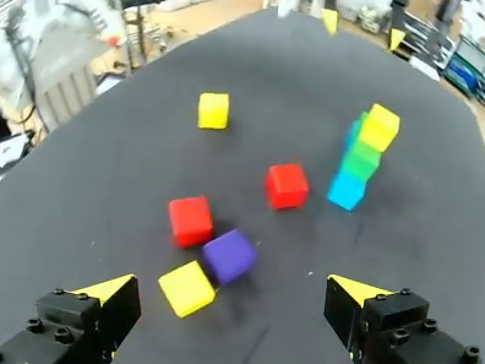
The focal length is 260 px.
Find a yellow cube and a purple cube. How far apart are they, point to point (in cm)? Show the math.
Yellow cube: at (186, 288), depth ≈ 17.1 cm
Purple cube: at (229, 254), depth ≈ 19.0 cm
Gap in the image plane ≈ 3.7 cm
Depth gap = 19.0 − 17.1 = 1.9 cm
Straight-line distance = √(gap in the image plane² + depth gap²) = √(3.7² + 1.9²) = 4.2 cm
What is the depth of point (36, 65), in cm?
37.4
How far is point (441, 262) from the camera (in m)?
0.231
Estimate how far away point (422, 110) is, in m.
0.407
